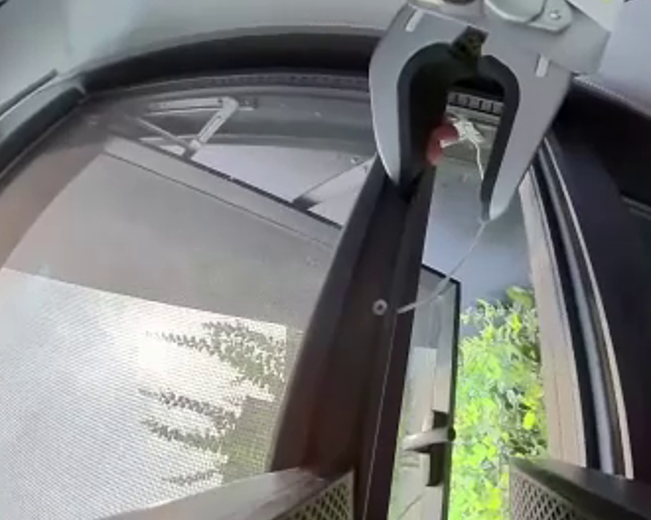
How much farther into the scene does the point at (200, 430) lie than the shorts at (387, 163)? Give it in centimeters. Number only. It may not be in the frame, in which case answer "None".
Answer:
None
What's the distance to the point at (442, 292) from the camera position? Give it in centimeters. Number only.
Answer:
56.8
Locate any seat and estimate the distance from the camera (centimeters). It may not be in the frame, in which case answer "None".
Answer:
None
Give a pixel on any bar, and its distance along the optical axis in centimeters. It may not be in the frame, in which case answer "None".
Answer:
(397, 325), 11.6 cm
